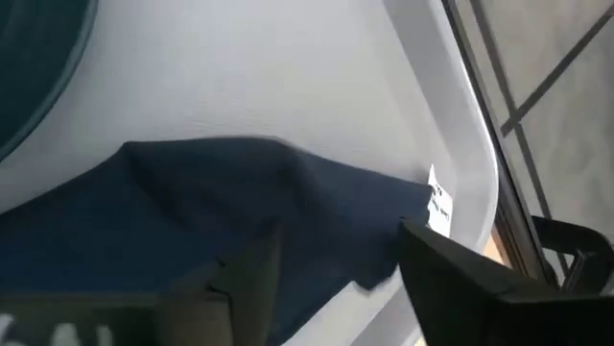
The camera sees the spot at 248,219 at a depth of 14.8 cm.
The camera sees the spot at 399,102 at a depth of 19.4 cm.
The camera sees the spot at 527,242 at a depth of 28.6 cm.
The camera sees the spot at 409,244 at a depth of 9.4 cm.
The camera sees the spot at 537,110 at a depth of 181.6 cm.
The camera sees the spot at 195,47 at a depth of 13.5 cm.
